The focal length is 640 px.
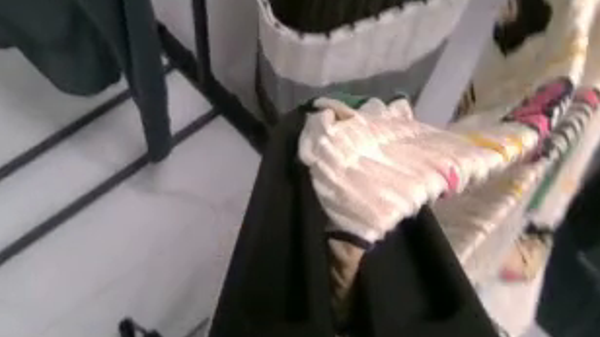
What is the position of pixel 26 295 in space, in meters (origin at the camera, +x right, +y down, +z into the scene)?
(-0.448, 0.207, 1.019)

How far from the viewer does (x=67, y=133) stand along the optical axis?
45.41 inches

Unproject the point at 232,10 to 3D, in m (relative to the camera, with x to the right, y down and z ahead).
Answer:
(-0.146, -0.342, 1.352)

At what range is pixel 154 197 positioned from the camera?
1124 mm

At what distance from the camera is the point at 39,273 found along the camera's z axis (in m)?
1.039

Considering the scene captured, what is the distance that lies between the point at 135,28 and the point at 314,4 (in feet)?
2.065

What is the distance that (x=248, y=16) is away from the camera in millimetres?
1343

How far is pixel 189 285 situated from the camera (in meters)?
1.056

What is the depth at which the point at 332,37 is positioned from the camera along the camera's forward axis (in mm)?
770

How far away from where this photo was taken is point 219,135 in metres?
1.200

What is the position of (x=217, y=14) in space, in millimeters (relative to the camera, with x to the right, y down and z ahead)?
(-178, -331, 1341)

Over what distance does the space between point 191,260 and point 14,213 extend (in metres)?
0.323

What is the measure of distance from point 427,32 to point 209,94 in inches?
19.64

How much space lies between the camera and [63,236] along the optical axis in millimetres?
1072

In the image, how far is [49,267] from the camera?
41.09 inches
